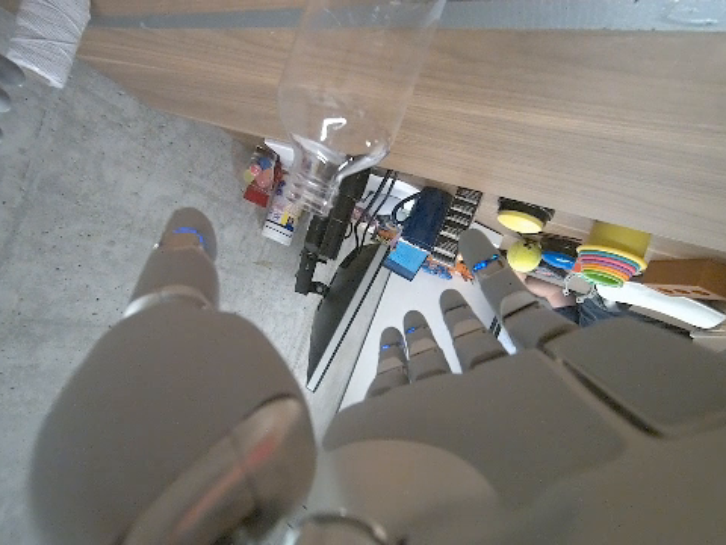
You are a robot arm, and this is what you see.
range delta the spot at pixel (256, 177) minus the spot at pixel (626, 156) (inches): 26.2
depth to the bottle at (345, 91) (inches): 6.0
